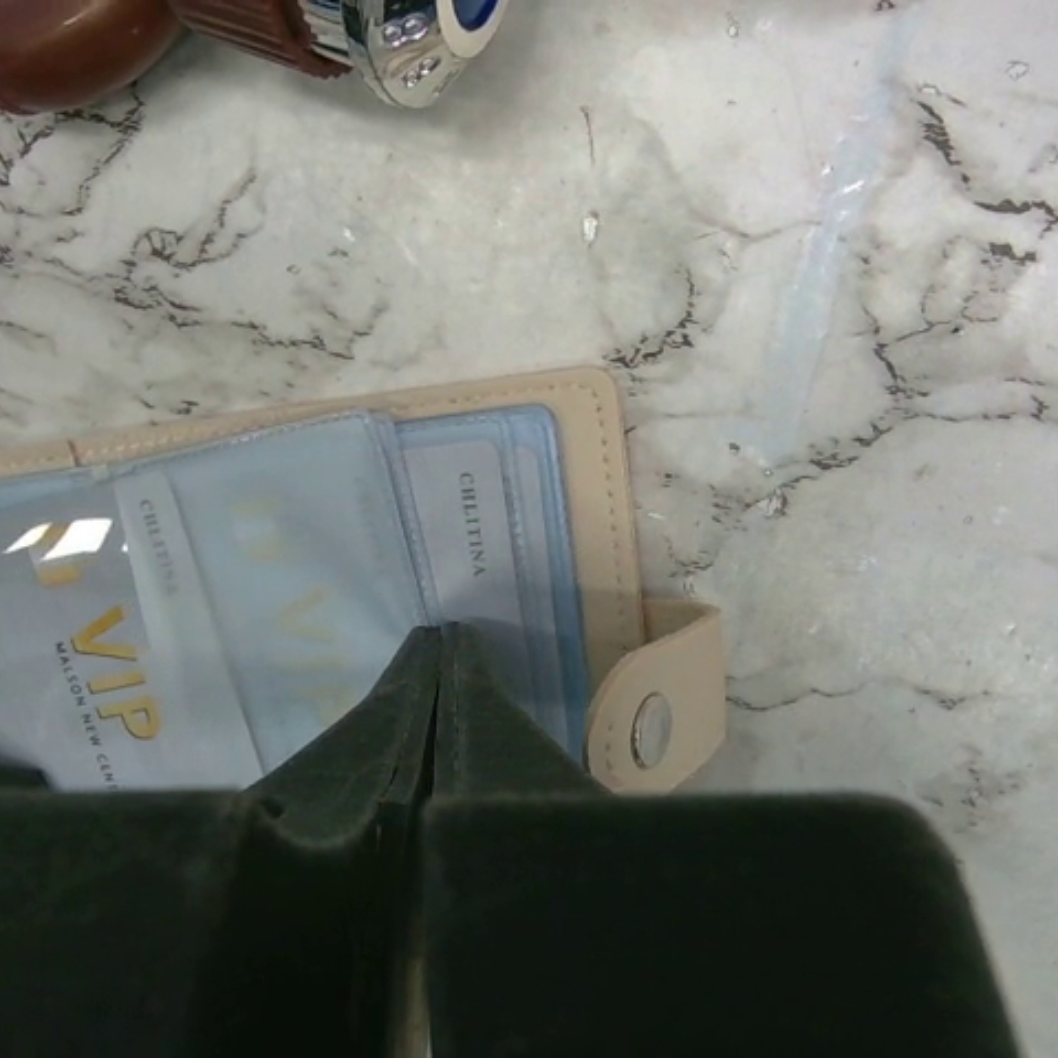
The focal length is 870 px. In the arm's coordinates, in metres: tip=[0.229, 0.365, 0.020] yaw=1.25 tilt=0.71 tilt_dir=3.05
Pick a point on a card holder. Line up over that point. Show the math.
Card holder: at (600, 472)
Where the gripper would land: (462, 629)
Gap right in the image ≈ 0.025 m
Gap up in the image ≈ 0.029 m
Image right, in the arm's axes = (cos(yaw), sin(yaw)) = (cos(1.25), sin(1.25)) = (0.315, 0.949)
Image up, in the arm's axes = (-sin(yaw), cos(yaw)) = (-0.949, 0.315)
Move = gap right * image right + gap up * image up = 0.025 * (0.315, 0.949) + 0.029 * (-0.949, 0.315) = (-0.020, 0.033) m
Target = tip + move = (0.229, 0.365) + (-0.020, 0.033) = (0.209, 0.398) m
Distance to move = sqrt((-0.020)^2 + 0.033^2) = 0.039 m
Lined up to begin with (within 0.02 m)? 0.039 >= 0.02, so no
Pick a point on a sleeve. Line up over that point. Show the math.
Sleeve: at (62, 640)
Where the gripper would land: (462, 629)
Gap right in the image ≈ -0.077 m
Gap up in the image ≈ -0.003 m
Image right, in the arm's axes = (cos(yaw), sin(yaw)) = (cos(1.25), sin(1.25)) = (0.315, 0.949)
Image up, in the arm's axes = (-sin(yaw), cos(yaw)) = (-0.949, 0.315)
Move = gap right * image right + gap up * image up = -0.077 * (0.315, 0.949) + (-0.003) * (-0.949, 0.315) = (-0.021, -0.074) m
Target = tip + move = (0.229, 0.365) + (-0.021, -0.074) = (0.208, 0.291) m
Distance to move = sqrt((-0.021)^2 + (-0.074)^2) = 0.077 m
Lined up to begin with (within 0.02 m)? 0.077 >= 0.02, so no
